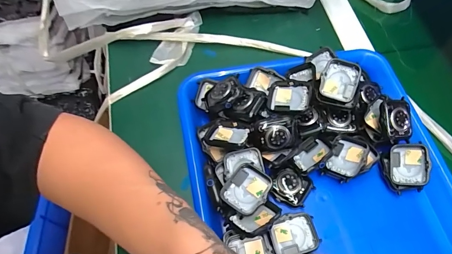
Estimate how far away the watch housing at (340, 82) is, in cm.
32.9
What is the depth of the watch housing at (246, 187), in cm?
28.9
